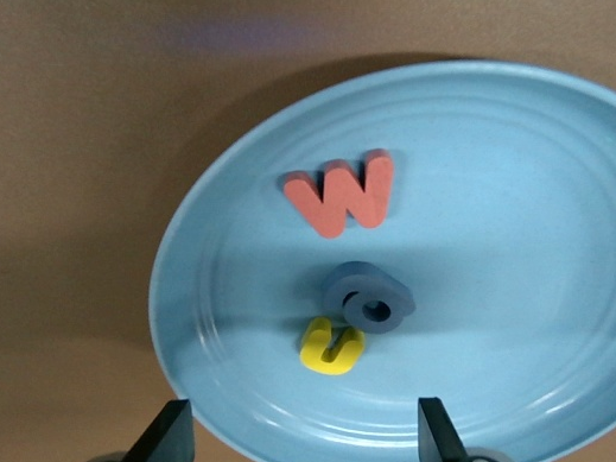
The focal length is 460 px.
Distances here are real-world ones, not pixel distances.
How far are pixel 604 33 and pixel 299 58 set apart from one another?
0.292 feet

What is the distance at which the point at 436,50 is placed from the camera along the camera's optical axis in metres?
0.13

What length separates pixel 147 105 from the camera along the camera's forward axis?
0.15m

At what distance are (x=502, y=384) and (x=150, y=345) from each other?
0.16 m

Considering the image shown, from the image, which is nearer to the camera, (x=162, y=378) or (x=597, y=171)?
(x=597, y=171)

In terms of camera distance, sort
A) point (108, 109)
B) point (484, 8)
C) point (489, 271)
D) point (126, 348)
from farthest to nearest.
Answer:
point (126, 348)
point (489, 271)
point (108, 109)
point (484, 8)

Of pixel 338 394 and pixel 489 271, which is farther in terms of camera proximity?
pixel 338 394

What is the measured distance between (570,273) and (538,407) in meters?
0.07

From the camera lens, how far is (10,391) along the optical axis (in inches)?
8.68

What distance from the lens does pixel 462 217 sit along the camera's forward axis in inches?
6.31

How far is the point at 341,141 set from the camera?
0.14m

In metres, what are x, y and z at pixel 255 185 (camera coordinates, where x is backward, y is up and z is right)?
(-0.152, 0.015, -0.017)

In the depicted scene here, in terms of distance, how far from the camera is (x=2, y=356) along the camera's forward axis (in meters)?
0.21

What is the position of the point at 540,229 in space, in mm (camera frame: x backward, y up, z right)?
(-161, 0, 84)

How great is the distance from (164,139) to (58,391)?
5.66 inches

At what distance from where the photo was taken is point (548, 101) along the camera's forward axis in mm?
129

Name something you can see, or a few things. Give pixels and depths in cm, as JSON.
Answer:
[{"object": "small yellow letter", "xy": [332, 352], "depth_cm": 19.0}, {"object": "dark blue letter", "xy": [366, 299], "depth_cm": 17.0}, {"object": "light blue plate", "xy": [571, 350], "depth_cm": 18.7}]

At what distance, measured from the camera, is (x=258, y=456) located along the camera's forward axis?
0.659 feet
